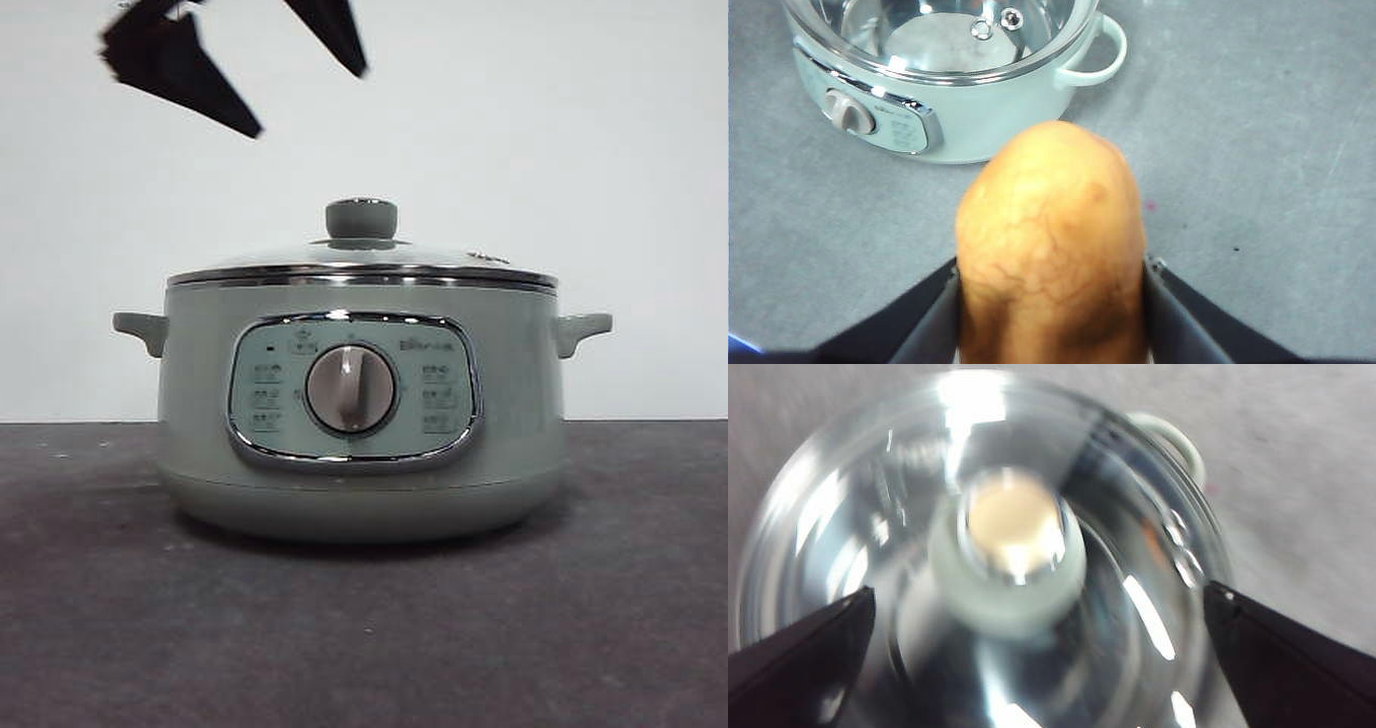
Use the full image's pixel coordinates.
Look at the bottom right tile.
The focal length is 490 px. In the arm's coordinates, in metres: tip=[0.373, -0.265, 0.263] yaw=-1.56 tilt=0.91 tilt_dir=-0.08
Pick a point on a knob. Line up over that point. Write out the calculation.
Knob: at (1010, 537)
Where the gripper would land: (1003, 713)
Offset right in the image ≈ -0.006 m
Offset up in the image ≈ 0.046 m
Image right, in the arm's axes = (cos(yaw), sin(yaw)) = (cos(-1.56), sin(-1.56)) = (0.011, -1.000)
Image up, in the arm's axes = (-sin(yaw), cos(yaw)) = (1.000, 0.011)
Move = offset right · image right + offset up · image up = -0.006 · (0.011, -1.000) + 0.046 · (1.000, 0.011) = (0.046, 0.007) m
New position = tip + move = (0.373, -0.265) + (0.046, 0.007) = (0.419, -0.258) m
Distance to move = √(0.046² + 0.007²) = 0.047 m
Lined up to begin with (within 0.02 m)? 0.047 ≥ 0.02, so no
